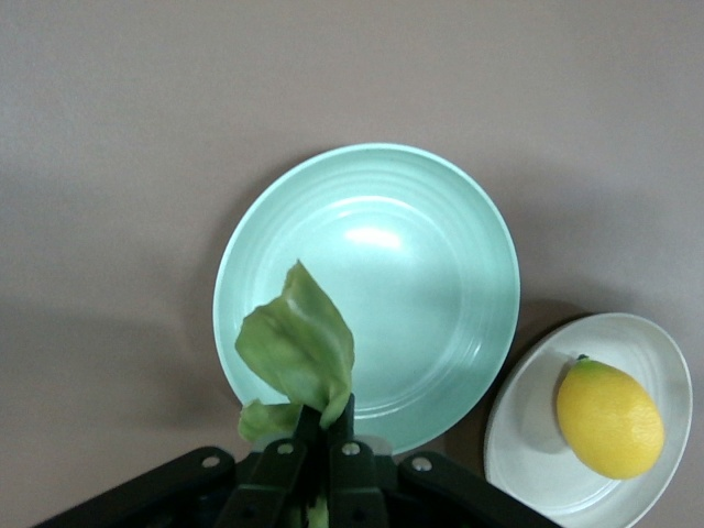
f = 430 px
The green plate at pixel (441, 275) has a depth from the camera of 11 inches.
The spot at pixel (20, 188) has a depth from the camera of 9 inches.
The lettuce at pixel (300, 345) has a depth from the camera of 5 inches.
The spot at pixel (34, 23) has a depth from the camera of 8 inches.
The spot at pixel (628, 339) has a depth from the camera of 13 inches.
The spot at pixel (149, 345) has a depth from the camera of 10 inches.
